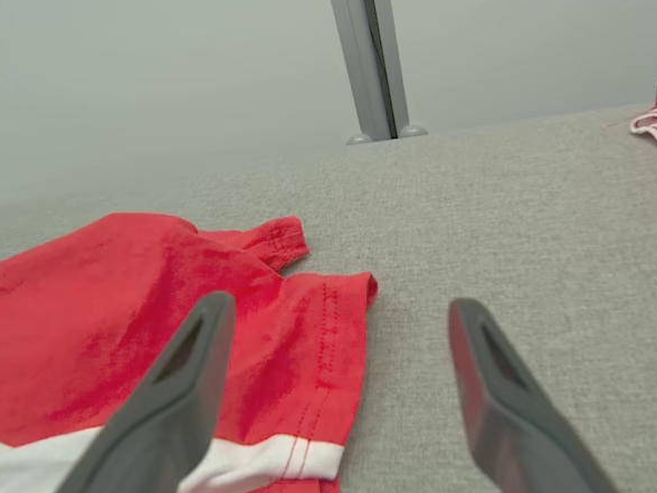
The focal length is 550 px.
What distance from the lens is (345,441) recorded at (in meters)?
0.185

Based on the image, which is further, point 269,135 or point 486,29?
point 269,135

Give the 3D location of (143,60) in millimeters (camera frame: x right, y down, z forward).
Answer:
(-232, -233, 712)

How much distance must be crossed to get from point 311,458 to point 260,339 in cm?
5.3

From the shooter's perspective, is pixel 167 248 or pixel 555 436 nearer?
pixel 555 436

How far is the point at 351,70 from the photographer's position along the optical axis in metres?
0.677

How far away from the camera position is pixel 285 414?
0.196 meters

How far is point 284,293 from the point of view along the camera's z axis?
0.756 feet

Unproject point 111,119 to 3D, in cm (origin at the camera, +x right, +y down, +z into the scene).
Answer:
(-29.7, -17.4, 77.1)

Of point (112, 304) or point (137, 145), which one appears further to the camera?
point (137, 145)

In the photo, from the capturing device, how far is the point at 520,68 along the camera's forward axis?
640 millimetres

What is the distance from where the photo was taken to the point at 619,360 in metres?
0.197

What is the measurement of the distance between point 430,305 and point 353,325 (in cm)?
4.6

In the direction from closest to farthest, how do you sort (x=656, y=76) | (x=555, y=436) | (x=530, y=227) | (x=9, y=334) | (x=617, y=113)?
(x=555, y=436)
(x=9, y=334)
(x=530, y=227)
(x=617, y=113)
(x=656, y=76)

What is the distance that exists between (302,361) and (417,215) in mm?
132

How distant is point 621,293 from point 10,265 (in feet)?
0.867

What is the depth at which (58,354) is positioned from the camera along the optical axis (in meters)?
0.208

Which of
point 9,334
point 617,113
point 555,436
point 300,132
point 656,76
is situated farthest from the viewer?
point 300,132

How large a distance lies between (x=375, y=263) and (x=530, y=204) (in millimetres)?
91

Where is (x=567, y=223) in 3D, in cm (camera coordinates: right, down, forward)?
(11.8, -1.2, 27.0)

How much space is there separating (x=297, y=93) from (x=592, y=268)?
1.725 ft

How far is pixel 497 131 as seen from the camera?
15.66 inches

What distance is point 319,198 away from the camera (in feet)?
1.163
